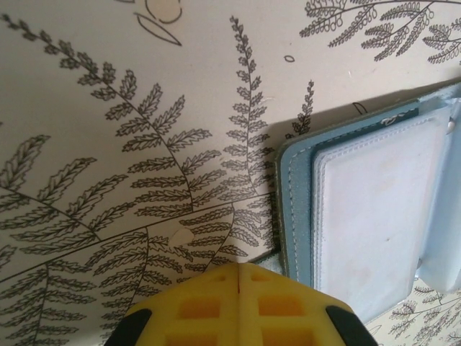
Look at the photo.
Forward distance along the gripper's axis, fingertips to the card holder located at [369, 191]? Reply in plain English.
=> 1.2 centimetres.
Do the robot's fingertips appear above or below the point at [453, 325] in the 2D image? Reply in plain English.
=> In the 2D image, the robot's fingertips are above the point at [453, 325].
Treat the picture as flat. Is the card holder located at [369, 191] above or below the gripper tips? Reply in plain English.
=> In the picture, the card holder located at [369, 191] is above the gripper tips.
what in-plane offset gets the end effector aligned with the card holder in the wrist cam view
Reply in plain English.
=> Jog 4.4 centimetres right and 2.6 centimetres up.
